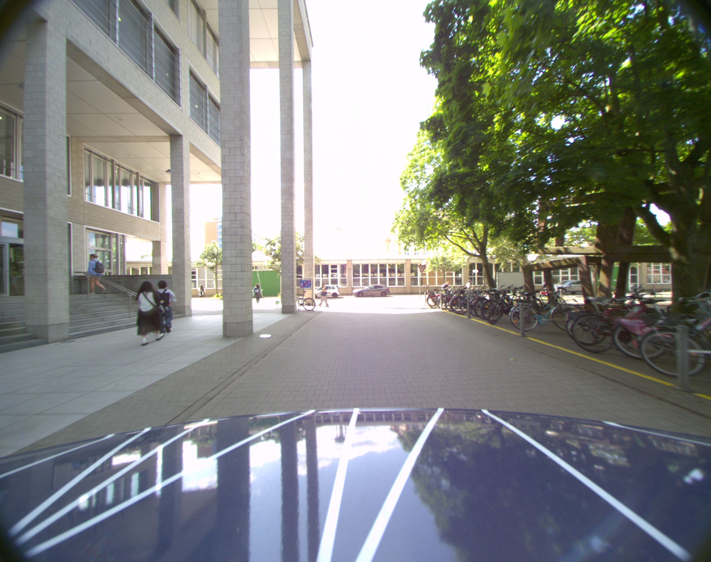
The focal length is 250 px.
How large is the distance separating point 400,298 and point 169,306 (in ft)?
73.0

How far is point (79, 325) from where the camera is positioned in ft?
27.0

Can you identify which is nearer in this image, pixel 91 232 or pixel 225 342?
pixel 225 342

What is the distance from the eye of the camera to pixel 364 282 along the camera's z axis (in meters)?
33.8

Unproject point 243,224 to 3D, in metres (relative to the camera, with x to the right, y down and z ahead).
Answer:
(-3.09, -1.62, 6.82)

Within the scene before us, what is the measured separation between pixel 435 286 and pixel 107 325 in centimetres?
3107

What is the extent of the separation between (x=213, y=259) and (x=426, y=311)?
91.1ft

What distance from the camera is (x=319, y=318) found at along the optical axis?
11.6 m

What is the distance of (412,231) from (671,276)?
10.4m

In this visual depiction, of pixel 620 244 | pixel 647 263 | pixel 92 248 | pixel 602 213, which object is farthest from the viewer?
pixel 92 248

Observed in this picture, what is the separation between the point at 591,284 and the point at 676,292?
3.92 m

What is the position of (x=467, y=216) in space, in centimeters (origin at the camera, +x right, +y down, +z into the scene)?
(315, -191, 713)

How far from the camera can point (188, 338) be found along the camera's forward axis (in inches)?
301

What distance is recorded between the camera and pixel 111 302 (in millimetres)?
10559

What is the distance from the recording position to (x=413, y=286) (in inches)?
1307

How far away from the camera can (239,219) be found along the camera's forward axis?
22.2ft

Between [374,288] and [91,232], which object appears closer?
[91,232]

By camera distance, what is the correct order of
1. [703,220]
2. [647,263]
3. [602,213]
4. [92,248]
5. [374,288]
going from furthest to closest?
[374,288] → [92,248] → [647,263] → [703,220] → [602,213]

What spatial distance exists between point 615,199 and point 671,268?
3.38 metres

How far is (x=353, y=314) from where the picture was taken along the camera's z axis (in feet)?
42.8

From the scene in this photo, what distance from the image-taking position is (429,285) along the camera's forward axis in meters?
33.2

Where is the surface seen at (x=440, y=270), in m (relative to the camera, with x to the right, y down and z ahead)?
(11.09, -1.79, 33.23)

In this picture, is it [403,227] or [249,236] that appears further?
[403,227]
